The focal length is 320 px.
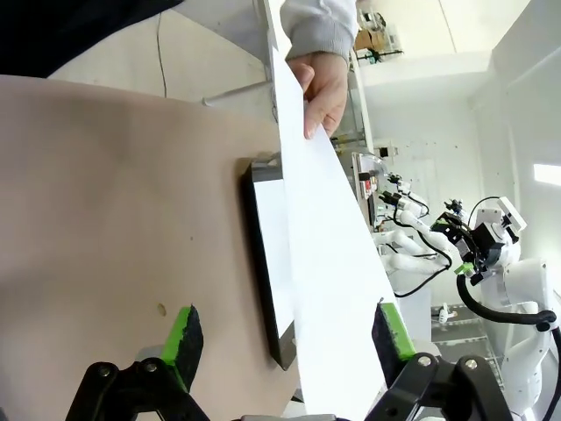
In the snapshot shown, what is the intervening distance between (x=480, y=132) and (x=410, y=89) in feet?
4.12

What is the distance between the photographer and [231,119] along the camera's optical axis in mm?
505

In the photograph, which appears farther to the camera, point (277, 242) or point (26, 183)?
point (277, 242)

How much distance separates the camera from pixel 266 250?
56.3 cm

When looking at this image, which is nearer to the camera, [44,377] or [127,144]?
[44,377]

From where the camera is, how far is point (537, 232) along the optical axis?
267.5cm

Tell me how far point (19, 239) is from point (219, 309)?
0.951ft

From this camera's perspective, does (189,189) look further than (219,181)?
No

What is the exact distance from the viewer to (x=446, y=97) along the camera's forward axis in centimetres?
404.8

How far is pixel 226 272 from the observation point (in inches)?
17.74

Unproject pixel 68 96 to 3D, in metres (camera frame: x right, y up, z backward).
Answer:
(-0.192, 0.108, -0.229)

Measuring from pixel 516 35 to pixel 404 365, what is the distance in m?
4.13

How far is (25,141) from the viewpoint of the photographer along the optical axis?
0.19 meters

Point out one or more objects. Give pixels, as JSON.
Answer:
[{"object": "sheet", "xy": [337, 290]}]

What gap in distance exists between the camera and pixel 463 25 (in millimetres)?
3211

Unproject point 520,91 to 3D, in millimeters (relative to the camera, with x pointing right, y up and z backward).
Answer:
(2771, 1421, -2708)

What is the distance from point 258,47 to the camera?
9.012 feet

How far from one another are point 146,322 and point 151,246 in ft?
0.26
